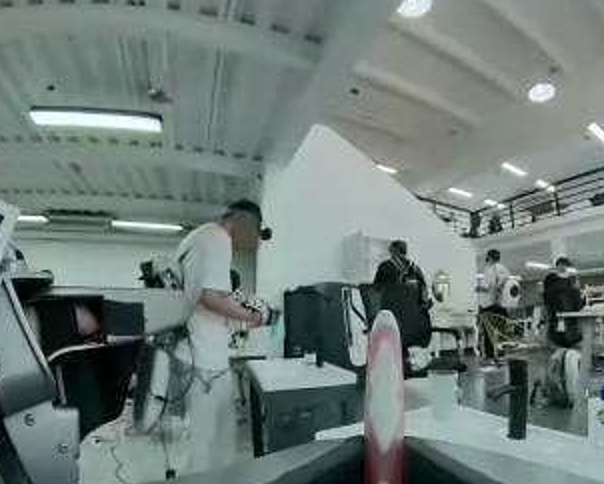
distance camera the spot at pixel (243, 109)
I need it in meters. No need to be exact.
2.8 meters

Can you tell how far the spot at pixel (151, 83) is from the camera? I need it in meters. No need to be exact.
2.4 meters

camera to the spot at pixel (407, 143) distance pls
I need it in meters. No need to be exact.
8.1 meters

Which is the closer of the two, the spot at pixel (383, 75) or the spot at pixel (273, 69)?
the spot at pixel (273, 69)

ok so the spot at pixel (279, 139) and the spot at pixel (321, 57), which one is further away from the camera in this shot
the spot at pixel (279, 139)

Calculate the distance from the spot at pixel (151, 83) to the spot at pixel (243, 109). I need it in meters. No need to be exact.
0.8 meters

